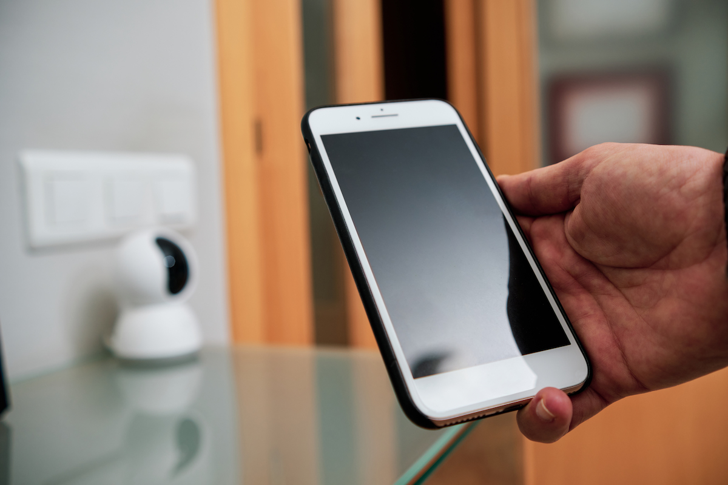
The longest visible dimension of the white security camera at (154, 296) is 0.11 m.
As the crow flies, the white wall switch plate at (104, 195) to the white security camera at (154, 296) is 0.10 m.
By my estimate, the white security camera at (154, 296) is 0.60 m from the camera.
Along the camera's viewing axis, the white wall switch plate at (104, 195) is 0.63 m out.
